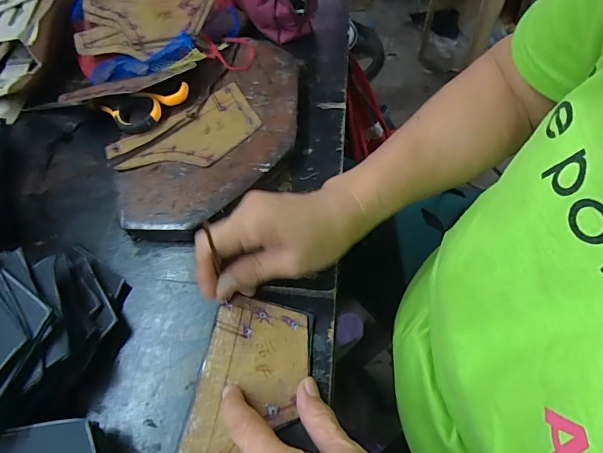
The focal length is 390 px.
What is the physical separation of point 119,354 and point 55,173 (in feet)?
0.696

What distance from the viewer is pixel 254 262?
10.99 inches

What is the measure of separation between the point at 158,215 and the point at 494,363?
11.01 inches

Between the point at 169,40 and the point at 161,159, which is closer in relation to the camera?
the point at 161,159

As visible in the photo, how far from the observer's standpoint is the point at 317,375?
286 millimetres

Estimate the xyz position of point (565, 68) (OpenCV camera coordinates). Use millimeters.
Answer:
(169, -101, 253)

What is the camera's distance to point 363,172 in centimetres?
31.5

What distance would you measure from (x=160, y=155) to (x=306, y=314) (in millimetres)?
210

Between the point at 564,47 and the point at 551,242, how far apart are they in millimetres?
138

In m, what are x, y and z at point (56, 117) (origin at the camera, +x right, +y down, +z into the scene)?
(-0.278, -0.123, 0.447)

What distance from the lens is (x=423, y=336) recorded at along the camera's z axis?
33.0cm

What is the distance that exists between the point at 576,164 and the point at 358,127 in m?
0.621

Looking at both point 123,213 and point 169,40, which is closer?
point 123,213

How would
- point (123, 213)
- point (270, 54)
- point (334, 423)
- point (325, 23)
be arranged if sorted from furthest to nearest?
1. point (325, 23)
2. point (270, 54)
3. point (123, 213)
4. point (334, 423)

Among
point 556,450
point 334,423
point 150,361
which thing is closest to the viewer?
point 556,450

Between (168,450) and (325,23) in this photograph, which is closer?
(168,450)

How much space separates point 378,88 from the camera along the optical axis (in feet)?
4.884

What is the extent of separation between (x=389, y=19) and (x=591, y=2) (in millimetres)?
1797

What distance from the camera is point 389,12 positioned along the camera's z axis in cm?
176.9

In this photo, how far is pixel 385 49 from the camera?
1.638 meters

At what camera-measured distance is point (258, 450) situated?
0.218 metres

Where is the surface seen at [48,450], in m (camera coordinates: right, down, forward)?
(-0.154, 0.136, 0.241)

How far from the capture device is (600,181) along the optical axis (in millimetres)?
172
